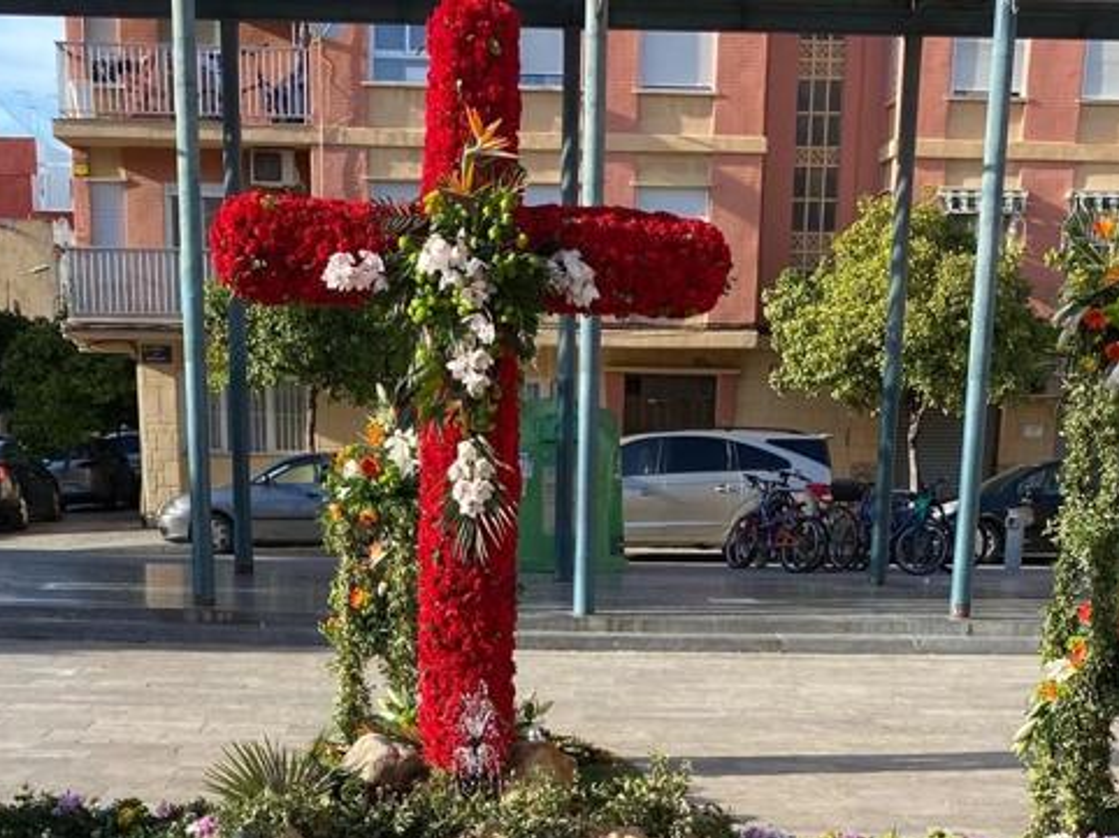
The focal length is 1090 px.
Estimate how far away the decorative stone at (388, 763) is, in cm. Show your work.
Endpoints: (346, 750), (420, 775)
Real span ≈ 33.4 cm
Span in pixels = √((420 - 346)² + (775 - 750)²) = 78 px
Distance from the camera = focal length × real span / span in pixels = 1090 × 33.4 / 78 = 466.7 cm
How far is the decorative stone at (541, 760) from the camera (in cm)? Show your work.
Endpoints: (514, 757), (575, 765)
Real span ≈ 27.3 cm
Span in pixels = √((575 - 514)² + (765 - 757)²) = 62 px
Distance from the camera = focal length × real span / span in pixels = 1090 × 27.3 / 62 = 480.0 cm
